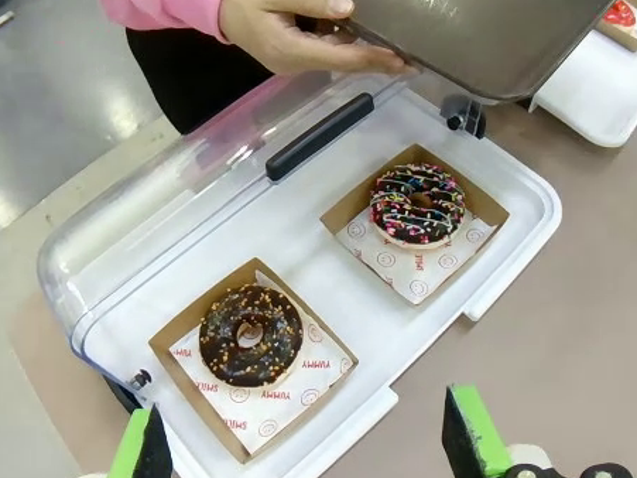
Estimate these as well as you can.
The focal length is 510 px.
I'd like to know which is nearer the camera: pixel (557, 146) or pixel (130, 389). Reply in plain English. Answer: Pixel (130, 389) is nearer.
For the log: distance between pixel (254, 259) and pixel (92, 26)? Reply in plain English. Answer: Best guess: 95.1in.
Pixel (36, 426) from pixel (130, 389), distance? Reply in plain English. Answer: I'd say 47.6in.
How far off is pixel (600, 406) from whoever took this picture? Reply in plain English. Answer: 16.4in from the camera.
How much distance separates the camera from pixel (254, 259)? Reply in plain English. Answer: About 18.5in from the camera.
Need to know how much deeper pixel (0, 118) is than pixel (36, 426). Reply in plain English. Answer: By about 28.5in.
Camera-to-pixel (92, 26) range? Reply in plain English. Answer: Depth: 90.7in.
